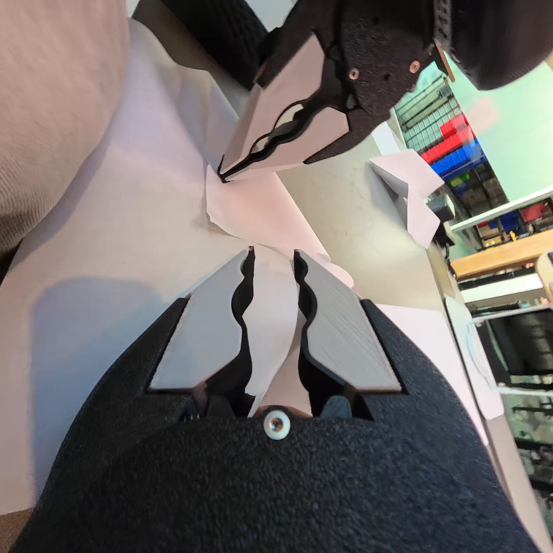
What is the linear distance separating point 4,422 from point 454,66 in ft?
20.801

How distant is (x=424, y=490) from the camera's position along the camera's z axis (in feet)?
0.140

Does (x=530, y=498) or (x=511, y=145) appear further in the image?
(x=511, y=145)

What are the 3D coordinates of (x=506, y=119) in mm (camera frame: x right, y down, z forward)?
(3343, -2272, 3368)

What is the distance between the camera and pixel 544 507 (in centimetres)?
260.1

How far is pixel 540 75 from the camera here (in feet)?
10.446

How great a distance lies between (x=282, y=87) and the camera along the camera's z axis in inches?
5.90

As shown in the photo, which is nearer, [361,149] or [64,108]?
[64,108]

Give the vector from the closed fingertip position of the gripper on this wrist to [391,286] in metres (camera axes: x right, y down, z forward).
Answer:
(0.168, 0.028, 0.186)

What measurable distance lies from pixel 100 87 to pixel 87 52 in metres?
0.011

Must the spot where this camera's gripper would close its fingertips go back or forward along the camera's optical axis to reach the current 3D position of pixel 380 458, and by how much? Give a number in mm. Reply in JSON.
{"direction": "back", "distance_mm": 106}

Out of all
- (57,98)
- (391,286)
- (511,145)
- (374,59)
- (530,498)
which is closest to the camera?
(57,98)

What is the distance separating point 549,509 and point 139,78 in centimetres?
490.0

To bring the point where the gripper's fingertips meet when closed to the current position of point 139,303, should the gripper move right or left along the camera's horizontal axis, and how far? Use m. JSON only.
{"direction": "left", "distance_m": 0.073}

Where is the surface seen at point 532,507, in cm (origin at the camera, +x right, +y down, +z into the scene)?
(45.2, 40.8, 41.0)

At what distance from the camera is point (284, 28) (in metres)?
0.133

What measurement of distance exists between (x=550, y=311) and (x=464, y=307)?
185.8 centimetres

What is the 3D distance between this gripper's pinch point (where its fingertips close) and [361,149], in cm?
42.0

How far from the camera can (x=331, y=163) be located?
34.2cm

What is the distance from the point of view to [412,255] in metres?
0.446

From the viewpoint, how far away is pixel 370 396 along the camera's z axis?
0.203 ft

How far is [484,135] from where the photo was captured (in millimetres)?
3571

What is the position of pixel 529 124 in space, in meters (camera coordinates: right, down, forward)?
(3.449, -2.070, 3.166)

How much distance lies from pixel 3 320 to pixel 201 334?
0.271 ft

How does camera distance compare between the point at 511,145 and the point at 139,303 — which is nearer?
the point at 139,303

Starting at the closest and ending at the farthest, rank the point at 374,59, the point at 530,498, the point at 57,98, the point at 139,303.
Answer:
the point at 57,98 < the point at 139,303 < the point at 374,59 < the point at 530,498

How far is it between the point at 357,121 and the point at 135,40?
0.180 m
